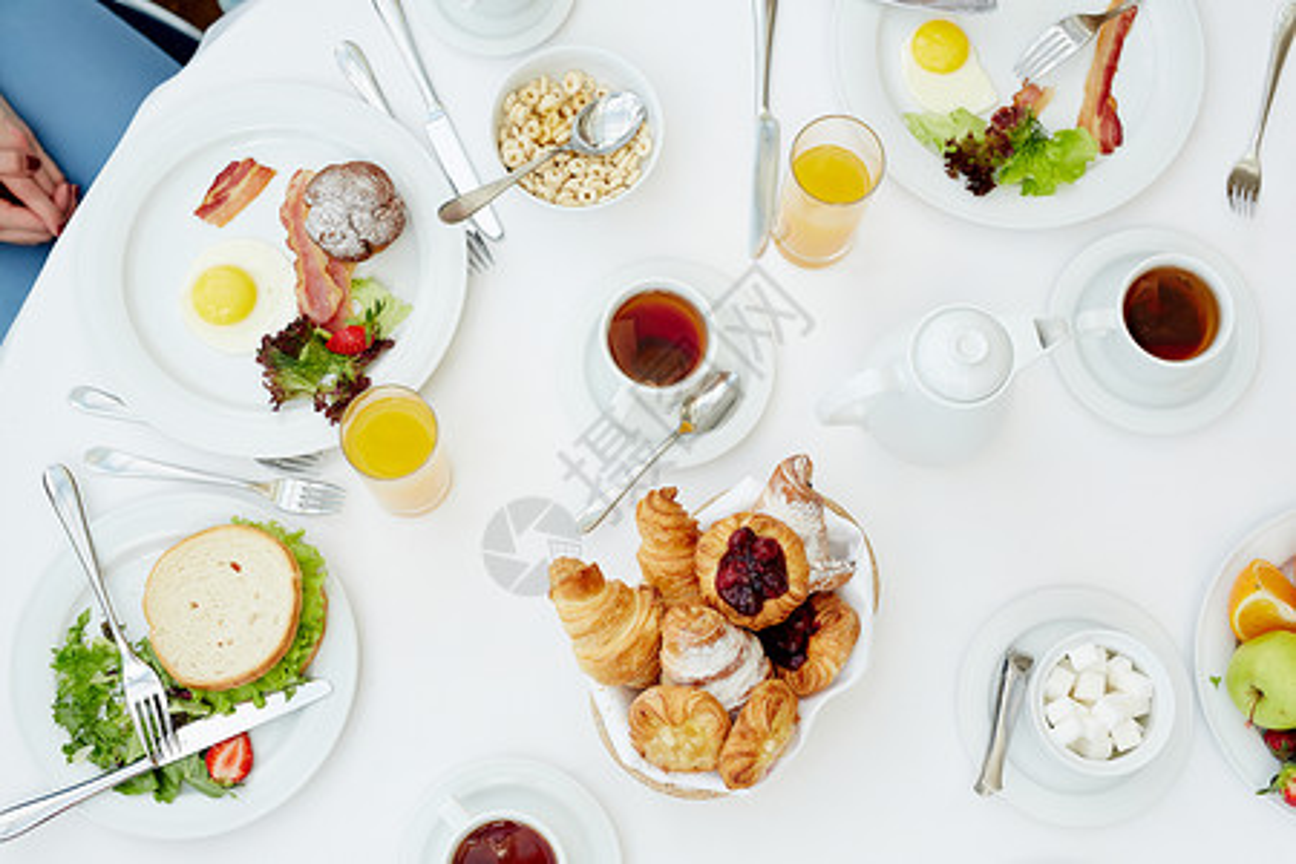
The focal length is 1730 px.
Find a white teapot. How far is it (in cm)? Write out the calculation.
Pixel: (943, 381)
Edges: (822, 421), (1064, 321)
Apparent span = √((1064 - 822)² + (421 - 321)²) = 262 px
Physical span ≈ 16.8 cm
Depth = focal length × physical span / apparent span = 1730 × 16.8 / 262 = 110.9 cm
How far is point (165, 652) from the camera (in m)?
1.156
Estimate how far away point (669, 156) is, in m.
1.260
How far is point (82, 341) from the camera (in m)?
1.217
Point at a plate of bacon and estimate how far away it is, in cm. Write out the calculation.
Pixel: (263, 257)
Edges: (96, 349), (433, 165)
Apparent span = √((433 - 96)² + (349 - 165)²) = 384 px
Physical span ≈ 27.2 cm
Depth = focal length × physical span / apparent span = 1730 × 27.2 / 384 = 122.5 cm
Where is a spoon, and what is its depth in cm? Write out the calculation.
Pixel: (586, 139)
Edges: (442, 220), (643, 105)
Apparent span = √((643 - 442)² + (220 - 105)²) = 232 px
Physical span ≈ 16.5 cm
Depth = focal length × physical span / apparent span = 1730 × 16.5 / 232 = 123.0 cm
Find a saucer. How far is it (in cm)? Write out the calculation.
Pixel: (1026, 744)
Edges: (1026, 594), (1107, 822)
Apparent span = √((1107 - 1026)² + (822 - 594)²) = 242 px
Physical span ≈ 16.5 cm
Depth = focal length × physical span / apparent span = 1730 × 16.5 / 242 = 118.0 cm
